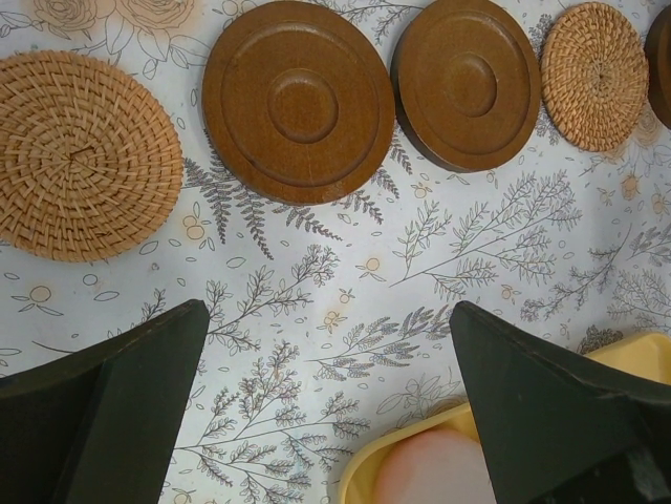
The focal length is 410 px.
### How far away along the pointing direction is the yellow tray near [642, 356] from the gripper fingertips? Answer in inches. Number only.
2.7

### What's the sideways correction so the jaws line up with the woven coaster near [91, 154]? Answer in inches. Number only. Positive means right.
-4.5

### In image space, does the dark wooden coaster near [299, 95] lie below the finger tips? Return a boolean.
False

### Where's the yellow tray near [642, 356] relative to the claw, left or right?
right

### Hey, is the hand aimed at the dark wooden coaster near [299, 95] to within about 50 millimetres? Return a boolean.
True

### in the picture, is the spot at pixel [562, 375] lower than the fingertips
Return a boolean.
True

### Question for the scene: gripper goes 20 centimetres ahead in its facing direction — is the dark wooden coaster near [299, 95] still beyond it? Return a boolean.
False

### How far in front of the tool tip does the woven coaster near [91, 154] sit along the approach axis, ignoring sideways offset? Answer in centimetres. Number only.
8.1

